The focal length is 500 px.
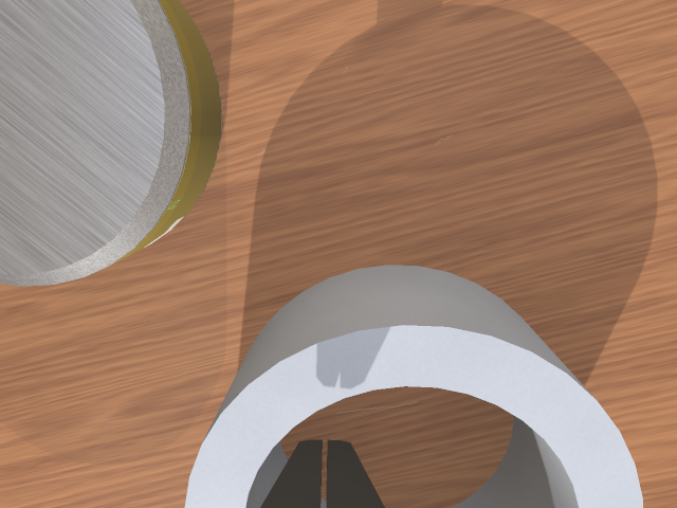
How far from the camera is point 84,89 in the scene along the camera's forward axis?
0.105 meters

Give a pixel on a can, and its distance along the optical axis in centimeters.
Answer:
(98,131), 10.7 centimeters

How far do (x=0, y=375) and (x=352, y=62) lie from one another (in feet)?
0.484

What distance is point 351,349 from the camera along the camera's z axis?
4.03 inches

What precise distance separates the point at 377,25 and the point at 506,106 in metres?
0.041

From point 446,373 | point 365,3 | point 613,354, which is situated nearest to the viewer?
point 446,373

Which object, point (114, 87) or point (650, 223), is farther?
point (650, 223)

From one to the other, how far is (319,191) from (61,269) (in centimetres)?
6.9

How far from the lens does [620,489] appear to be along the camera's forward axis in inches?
4.25

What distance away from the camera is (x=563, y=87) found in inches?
5.28

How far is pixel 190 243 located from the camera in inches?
5.83

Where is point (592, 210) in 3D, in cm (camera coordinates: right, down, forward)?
(7.3, -1.3, 14.2)

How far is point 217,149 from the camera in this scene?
13.6 centimetres

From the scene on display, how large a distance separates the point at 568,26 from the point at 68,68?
0.122m

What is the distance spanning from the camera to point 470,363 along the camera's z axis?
102mm

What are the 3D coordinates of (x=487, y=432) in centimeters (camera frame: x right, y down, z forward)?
(4.8, 5.7, 15.9)

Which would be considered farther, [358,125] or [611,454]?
[358,125]

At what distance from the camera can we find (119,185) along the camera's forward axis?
109 millimetres
